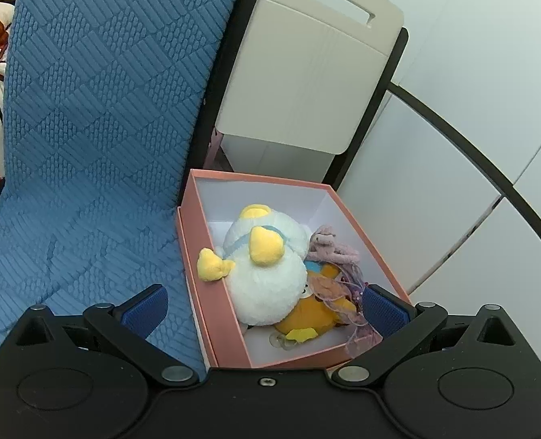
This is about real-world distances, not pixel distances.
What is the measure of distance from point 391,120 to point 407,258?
0.311m

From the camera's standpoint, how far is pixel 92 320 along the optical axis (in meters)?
0.081

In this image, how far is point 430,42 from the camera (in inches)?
20.67

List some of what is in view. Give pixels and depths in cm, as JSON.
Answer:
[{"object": "orange plush", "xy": [309, 314], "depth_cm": 46.2}, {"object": "blue quilted cushion", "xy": [99, 121], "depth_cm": 40.7}, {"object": "pink box", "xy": [224, 314], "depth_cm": 38.9}, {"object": "lilac plush", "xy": [329, 242], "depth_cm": 53.1}, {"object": "white plush duck", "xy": [268, 278], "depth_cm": 40.5}]

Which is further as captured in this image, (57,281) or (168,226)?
(168,226)

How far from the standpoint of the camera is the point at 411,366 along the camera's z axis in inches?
2.39

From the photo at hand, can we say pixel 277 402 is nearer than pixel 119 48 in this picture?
Yes

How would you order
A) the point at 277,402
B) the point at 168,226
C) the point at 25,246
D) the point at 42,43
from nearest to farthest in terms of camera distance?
1. the point at 277,402
2. the point at 42,43
3. the point at 25,246
4. the point at 168,226

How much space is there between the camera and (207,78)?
43.5 centimetres

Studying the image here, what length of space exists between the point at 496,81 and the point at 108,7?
675 millimetres

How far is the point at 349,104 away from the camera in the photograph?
0.583 meters

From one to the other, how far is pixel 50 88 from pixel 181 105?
217mm

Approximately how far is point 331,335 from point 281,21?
1.754 ft

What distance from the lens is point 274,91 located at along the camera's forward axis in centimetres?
49.5

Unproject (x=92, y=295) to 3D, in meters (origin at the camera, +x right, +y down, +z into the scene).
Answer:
(-0.293, 0.125, 0.427)

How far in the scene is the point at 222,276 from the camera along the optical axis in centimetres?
40.5

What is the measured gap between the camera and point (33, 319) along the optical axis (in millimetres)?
73

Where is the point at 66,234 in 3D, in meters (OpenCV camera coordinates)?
(-0.376, 0.026, 0.470)
